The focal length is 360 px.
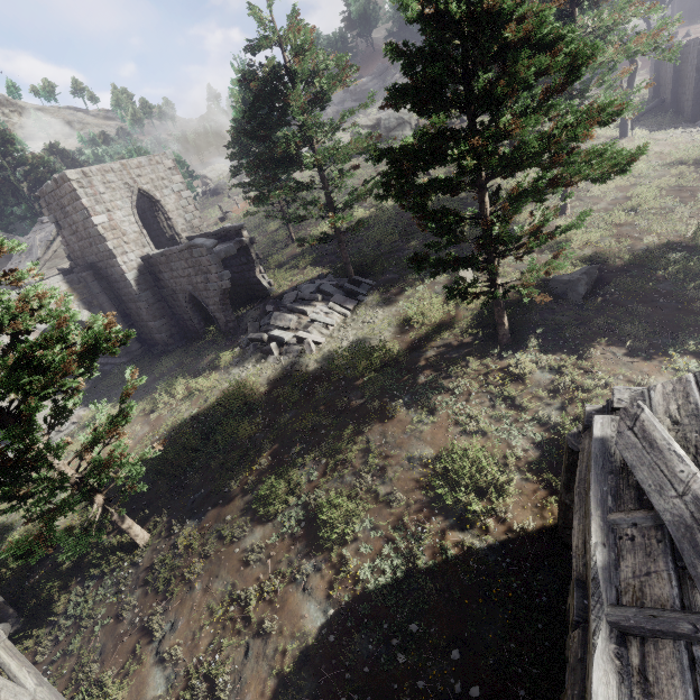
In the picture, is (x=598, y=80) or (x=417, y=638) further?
(x=598, y=80)

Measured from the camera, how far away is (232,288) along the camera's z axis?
2202cm

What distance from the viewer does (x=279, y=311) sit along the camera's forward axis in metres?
17.2

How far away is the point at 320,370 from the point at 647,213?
1559 centimetres

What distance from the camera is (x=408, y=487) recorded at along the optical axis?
327 inches

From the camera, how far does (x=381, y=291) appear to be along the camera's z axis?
16.3 meters

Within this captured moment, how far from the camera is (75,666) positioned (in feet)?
27.7

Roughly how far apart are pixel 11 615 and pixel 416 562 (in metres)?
11.0

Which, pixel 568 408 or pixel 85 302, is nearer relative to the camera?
pixel 568 408

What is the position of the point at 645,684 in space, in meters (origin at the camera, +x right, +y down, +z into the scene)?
(1.98, 2.25, 2.44)

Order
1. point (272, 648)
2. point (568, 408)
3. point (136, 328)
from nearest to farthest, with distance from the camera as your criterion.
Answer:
point (272, 648), point (568, 408), point (136, 328)

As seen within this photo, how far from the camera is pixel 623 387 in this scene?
4.65 metres

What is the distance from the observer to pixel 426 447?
9052 millimetres

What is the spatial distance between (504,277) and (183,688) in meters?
15.3

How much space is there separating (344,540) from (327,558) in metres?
0.52

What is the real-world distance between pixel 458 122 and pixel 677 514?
52671mm

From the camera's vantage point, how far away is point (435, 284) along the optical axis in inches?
595

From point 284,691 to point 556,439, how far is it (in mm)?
7364

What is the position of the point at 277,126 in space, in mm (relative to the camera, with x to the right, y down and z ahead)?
(-3049, -9414, 15024)

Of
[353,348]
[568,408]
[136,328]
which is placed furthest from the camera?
[136,328]

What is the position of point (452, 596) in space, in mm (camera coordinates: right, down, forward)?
(1846, 4435, 6505)

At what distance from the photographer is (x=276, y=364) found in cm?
1503

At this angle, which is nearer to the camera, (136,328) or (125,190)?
(125,190)
